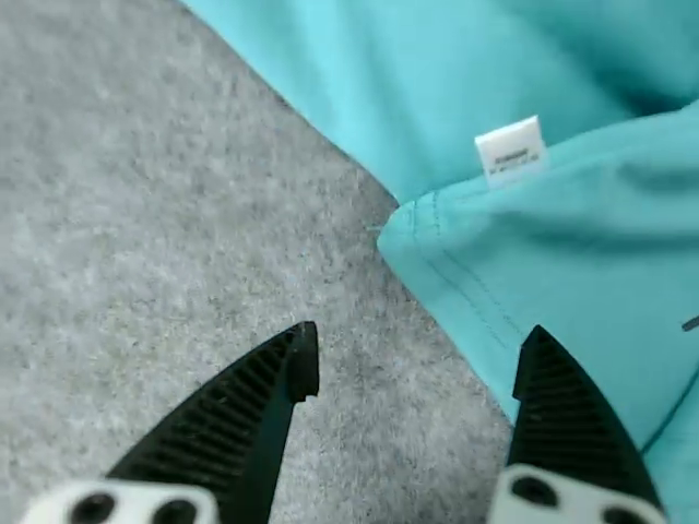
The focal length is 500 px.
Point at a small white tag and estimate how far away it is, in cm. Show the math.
Location: (516, 146)
Opposite edges: (482, 162), (543, 142)
Size in pixels = sqrt((543 - 482)^2 + (162 - 142)^2) = 64 px
Real size ≈ 1.7 cm
Distance from the camera = focal length * real size / size in pixels = 500 * 1.7 / 64 = 13.3 cm
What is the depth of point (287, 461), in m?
0.17
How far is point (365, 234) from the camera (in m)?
0.15
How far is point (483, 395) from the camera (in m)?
0.16
